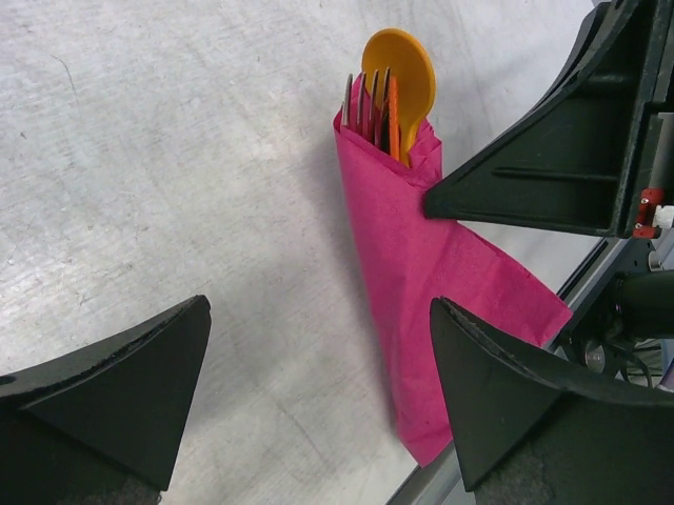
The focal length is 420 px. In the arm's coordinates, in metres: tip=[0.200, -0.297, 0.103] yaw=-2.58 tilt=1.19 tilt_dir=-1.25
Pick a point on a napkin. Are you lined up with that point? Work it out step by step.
Napkin: pixel (417, 260)
Going straight down, the gripper lands at: (245, 321)
Error right in the image ~ 0.069 m
Error up in the image ~ 0.030 m
Image right, in the arm's axes = (cos(yaw), sin(yaw)) = (cos(-2.58), sin(-2.58)) = (-0.846, -0.533)
Image up, in the arm's axes = (-sin(yaw), cos(yaw)) = (0.533, -0.846)
Move = error right * image right + error up * image up = 0.069 * (-0.846, -0.533) + 0.030 * (0.533, -0.846) = (-0.042, -0.062) m
Goal = tip + move = (0.200, -0.297) + (-0.042, -0.062) = (0.158, -0.359) m
Length of the move = sqrt((-0.042)**2 + (-0.062)**2) = 0.075 m
Lined up (within 0.02 m)? 0.075 >= 0.02, so no
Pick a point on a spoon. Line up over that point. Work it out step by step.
Spoon: pixel (392, 47)
Going straight down, the gripper lands at: (245, 321)
Error right in the image ~ 0.029 m
Error up in the image ~ 0.115 m
Image right, in the arm's axes = (cos(yaw), sin(yaw)) = (cos(-2.58), sin(-2.58)) = (-0.846, -0.533)
Image up, in the arm's axes = (-sin(yaw), cos(yaw)) = (0.533, -0.846)
Move = error right * image right + error up * image up = 0.029 * (-0.846, -0.533) + 0.115 * (0.533, -0.846) = (0.037, -0.113) m
Goal = tip + move = (0.200, -0.297) + (0.037, -0.113) = (0.237, -0.410) m
Length of the move = sqrt(0.037**2 + (-0.113)**2) = 0.119 m
Lined up to begin with (within 0.02 m)? 0.119 >= 0.02, so no
